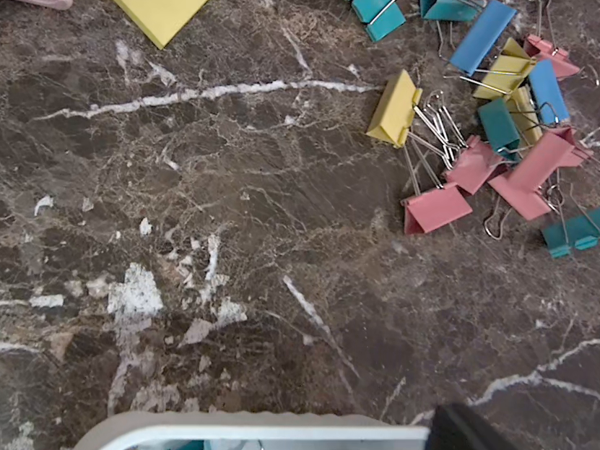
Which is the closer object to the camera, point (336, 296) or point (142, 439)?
point (142, 439)

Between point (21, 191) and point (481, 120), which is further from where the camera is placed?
point (481, 120)

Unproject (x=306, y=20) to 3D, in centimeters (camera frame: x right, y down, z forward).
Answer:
(0.3, -14.5, 35.9)

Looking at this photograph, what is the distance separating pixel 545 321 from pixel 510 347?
4.7 centimetres

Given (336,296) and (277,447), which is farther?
(336,296)

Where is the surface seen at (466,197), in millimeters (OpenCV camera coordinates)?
(130, -24, 432)

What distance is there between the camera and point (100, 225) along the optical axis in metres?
0.276

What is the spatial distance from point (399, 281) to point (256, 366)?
0.419ft

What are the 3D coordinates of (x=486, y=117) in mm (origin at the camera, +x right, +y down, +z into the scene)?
(148, -86, 430)

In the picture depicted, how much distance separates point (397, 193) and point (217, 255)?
155mm

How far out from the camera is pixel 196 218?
30.8 centimetres

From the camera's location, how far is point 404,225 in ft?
1.300

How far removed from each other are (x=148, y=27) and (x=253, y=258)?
158mm

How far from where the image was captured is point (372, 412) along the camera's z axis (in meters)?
0.372

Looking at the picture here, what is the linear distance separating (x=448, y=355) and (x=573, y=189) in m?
0.205

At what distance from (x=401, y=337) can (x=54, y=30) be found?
312 millimetres

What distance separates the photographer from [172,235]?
11.78 inches

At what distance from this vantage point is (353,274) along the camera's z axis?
369mm

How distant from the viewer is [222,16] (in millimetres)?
323

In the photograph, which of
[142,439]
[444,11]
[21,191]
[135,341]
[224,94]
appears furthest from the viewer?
[444,11]

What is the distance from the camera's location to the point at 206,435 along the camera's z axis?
9.39 inches

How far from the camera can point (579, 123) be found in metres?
0.515

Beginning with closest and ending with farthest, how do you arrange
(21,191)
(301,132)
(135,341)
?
(21,191)
(135,341)
(301,132)
